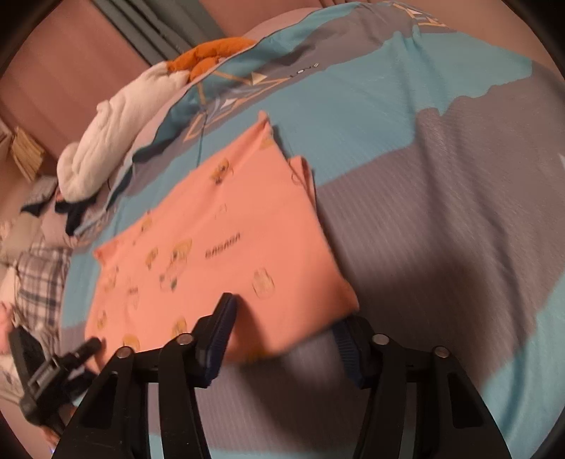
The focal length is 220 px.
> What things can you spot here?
A peach-orange printed cloth, a teal and grey cover, a fluffy white and orange item, a plaid fabric, a grey curtain and black gripper parts.
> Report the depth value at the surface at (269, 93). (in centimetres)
approximately 30.7 centimetres
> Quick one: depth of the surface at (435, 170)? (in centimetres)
approximately 10.7 centimetres
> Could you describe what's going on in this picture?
A folded piece of peach-orange fabric with small printed figures lies on a bed or similar soft surface covered in a teal and grey patterned cloth. Black gripper parts reach in from the bottom edge, close to the fabric. Behind it are a fluffy white item with an orange part and a jumble of other soft things on the left.
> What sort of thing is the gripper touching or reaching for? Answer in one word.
Fabric
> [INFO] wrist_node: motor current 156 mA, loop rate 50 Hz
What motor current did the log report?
156 mA
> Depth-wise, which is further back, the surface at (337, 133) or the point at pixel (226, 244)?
the surface at (337, 133)
